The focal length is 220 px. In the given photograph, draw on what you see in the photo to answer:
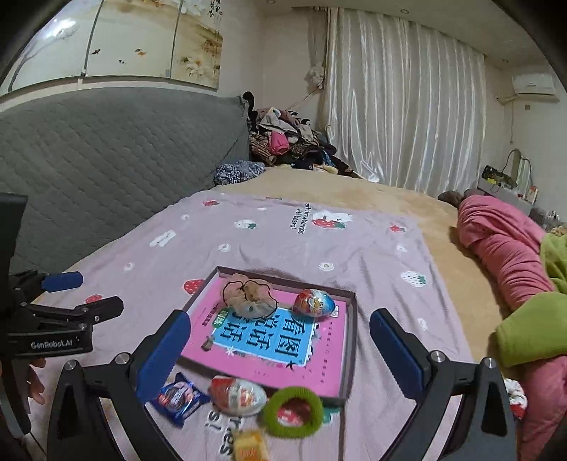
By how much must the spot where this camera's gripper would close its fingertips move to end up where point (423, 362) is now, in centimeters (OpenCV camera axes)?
(5.4, 0.8, -6.6)

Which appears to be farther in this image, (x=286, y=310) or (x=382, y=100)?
(x=382, y=100)

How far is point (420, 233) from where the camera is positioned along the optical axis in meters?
0.723

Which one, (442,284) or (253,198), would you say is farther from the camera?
(253,198)

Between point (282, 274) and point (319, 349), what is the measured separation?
0.199 meters

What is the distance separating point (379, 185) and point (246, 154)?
1.043m

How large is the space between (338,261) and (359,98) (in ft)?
7.485

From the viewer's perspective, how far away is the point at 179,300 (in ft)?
1.369

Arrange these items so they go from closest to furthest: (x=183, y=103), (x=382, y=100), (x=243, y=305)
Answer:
(x=243, y=305), (x=183, y=103), (x=382, y=100)

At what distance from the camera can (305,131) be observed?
1.855 meters

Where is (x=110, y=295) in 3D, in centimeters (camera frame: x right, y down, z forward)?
(-39.7, 11.1, 38.2)

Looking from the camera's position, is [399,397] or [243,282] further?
[243,282]

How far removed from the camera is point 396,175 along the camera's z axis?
2.221 metres

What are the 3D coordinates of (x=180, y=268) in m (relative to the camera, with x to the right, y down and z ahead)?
(-0.253, 0.052, 0.502)

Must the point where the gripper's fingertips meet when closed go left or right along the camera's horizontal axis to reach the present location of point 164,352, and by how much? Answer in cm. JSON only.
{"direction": "left", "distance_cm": 5.3}

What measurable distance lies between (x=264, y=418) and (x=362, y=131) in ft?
8.395

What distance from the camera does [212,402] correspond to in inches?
9.79

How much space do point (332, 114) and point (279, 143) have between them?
1036 mm

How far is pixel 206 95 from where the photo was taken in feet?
3.941

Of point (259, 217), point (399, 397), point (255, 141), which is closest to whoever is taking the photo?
point (399, 397)

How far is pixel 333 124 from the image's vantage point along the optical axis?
215.5cm

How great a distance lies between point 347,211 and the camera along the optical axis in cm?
85.0

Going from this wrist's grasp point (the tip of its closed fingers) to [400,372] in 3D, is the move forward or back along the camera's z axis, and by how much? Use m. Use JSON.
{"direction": "back", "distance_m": 0.057}

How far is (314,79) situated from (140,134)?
2203mm

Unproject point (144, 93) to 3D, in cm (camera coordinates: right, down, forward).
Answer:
(-63.3, -71.0, 66.0)

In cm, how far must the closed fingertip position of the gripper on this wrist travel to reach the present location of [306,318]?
29.4

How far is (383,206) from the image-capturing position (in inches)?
39.24
